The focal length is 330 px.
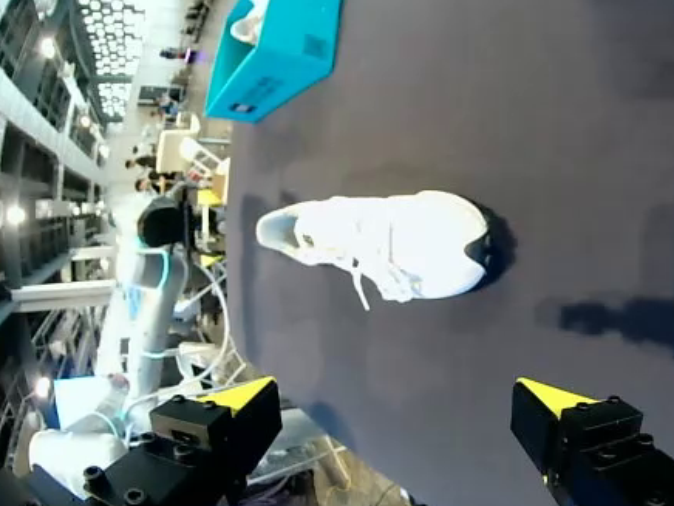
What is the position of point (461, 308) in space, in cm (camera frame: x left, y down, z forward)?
(-12.3, 5.6, 30.5)

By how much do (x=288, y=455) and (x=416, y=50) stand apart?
2.681 metres

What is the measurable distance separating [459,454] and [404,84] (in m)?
0.451

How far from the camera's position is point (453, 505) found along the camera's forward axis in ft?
0.999

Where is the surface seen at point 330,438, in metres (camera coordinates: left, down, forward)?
(0.100, 1.336, 2.094)

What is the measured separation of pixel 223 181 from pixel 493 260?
230.1 centimetres

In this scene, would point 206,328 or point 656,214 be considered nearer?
point 656,214

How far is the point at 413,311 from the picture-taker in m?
0.360

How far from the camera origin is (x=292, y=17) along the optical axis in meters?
0.432

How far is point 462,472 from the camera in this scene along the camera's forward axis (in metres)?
0.297

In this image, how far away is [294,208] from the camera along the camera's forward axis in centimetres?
38.3

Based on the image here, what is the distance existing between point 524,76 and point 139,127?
8754 mm

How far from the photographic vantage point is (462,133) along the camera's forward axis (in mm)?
296

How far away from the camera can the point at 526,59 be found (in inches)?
8.96

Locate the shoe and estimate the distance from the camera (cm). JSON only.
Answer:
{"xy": [384, 242], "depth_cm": 28.2}

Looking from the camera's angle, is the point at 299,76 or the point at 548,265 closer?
the point at 548,265

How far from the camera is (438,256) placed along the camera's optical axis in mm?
255

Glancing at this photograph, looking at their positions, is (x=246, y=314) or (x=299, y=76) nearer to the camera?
(x=299, y=76)
